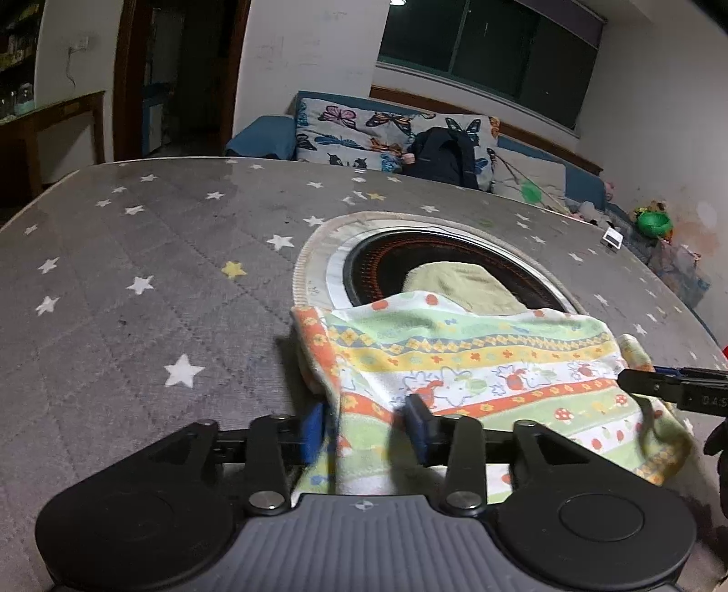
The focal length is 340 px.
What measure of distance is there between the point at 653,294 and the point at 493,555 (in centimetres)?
64.2

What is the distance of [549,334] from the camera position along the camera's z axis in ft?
0.780

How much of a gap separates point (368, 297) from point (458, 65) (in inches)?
108.02

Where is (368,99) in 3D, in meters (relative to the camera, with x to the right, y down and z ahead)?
(0.014, -1.191, 1.540)

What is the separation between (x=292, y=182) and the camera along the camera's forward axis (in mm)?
416

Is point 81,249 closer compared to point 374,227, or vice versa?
point 81,249

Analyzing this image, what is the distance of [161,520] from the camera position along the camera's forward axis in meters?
0.046

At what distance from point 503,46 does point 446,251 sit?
2.820 meters

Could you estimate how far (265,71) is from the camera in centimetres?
144.5

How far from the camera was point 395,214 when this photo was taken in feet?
1.281

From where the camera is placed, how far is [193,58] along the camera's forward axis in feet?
7.885

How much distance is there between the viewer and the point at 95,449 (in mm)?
116

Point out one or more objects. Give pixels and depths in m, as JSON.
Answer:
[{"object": "grey star-print table cover", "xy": [150, 296], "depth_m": 0.206}, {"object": "plain yellow-green cloth", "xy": [460, 287], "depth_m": 0.260}]

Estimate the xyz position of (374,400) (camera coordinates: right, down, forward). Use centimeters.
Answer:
(0.4, 3.7, 15.3)

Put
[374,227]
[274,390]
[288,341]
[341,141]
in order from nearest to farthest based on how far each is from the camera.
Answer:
[274,390], [288,341], [374,227], [341,141]

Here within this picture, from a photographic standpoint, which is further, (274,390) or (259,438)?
(274,390)

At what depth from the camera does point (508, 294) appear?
0.274 meters

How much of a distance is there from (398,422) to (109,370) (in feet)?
0.540
